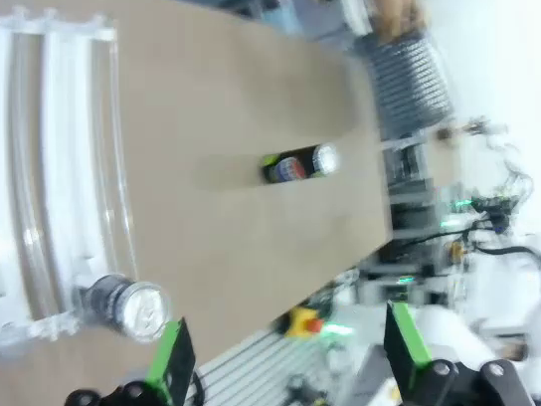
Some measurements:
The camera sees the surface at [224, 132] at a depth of 60.8 centimeters.
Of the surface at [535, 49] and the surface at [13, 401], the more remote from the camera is the surface at [535, 49].
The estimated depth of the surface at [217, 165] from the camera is 59.2 centimeters.
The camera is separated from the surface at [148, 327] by 30.6 centimeters.
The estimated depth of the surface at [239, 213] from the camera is 62.4 centimeters.
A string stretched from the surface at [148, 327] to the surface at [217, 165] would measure 33.7 centimeters.
